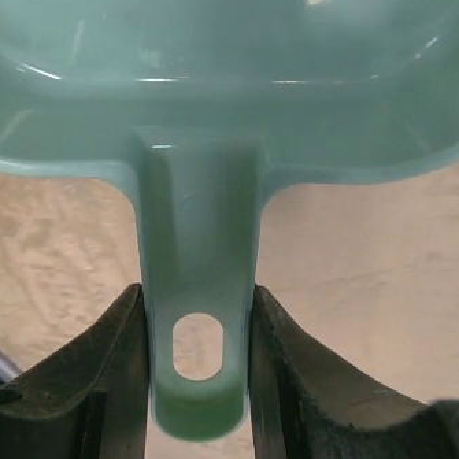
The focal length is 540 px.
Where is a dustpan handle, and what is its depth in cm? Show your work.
Position in the image: (199, 199)
Edge pixels: (143, 282), (253, 290)
Apparent size = √((253 - 143)² + (290 - 282)²) = 110 px
Physical size ≈ 2.6 cm
Distance = focal length × physical size / apparent size = 540 × 2.6 / 110 = 12.8 cm
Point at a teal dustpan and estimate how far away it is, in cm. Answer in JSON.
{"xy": [204, 52], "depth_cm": 12.7}
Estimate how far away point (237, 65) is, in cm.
12.9
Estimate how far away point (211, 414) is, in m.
0.14
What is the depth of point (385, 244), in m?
0.19
